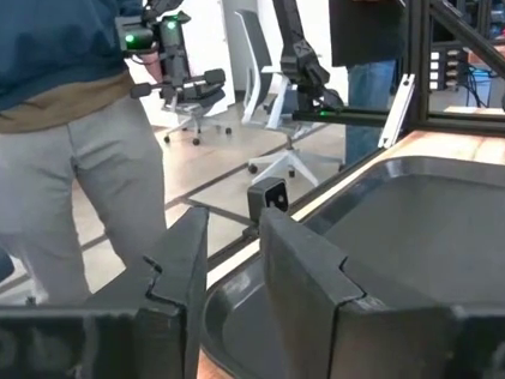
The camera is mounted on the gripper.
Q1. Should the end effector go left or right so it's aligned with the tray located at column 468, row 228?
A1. To grasp the tray, the jaws have to slide right.

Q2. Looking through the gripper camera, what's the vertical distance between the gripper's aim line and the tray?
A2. In the eye-in-hand camera, the up/down gap between the gripper's aim and the tray is 0.153 metres down.

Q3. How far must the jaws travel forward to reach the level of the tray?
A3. Moving straight along its axis, the tool tip reaches the level of the tray after 0.264 metres.

